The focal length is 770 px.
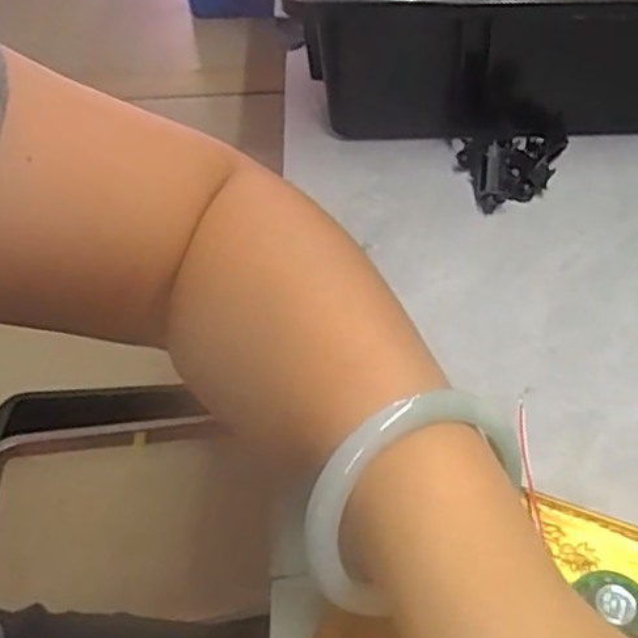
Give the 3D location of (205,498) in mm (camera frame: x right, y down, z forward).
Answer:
(-123, 207, 964)

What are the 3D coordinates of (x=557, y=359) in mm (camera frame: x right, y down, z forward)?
(103, 17, 320)

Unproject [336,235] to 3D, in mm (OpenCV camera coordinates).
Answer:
(8, -31, 284)

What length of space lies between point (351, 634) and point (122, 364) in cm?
78.1

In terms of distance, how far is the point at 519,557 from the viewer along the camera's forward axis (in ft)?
0.601

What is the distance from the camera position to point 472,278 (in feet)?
1.189

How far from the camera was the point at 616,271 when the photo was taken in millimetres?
355

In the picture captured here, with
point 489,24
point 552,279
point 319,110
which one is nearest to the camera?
point 552,279

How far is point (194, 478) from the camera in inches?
38.17

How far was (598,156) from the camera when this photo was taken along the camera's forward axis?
43.1 cm

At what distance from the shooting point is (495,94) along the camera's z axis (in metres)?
0.460

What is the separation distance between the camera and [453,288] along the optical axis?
1.172 ft

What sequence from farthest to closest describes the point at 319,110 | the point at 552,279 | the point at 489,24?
the point at 319,110 > the point at 489,24 > the point at 552,279

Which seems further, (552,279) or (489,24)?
(489,24)

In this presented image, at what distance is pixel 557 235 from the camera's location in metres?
0.381

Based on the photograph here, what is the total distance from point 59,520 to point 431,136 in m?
0.688

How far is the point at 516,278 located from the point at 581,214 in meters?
0.068

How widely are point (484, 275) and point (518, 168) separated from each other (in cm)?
7.3

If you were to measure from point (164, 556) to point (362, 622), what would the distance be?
0.749 m

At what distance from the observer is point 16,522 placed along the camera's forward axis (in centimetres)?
94.2

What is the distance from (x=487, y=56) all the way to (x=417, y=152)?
0.075 meters

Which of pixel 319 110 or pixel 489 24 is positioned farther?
pixel 319 110
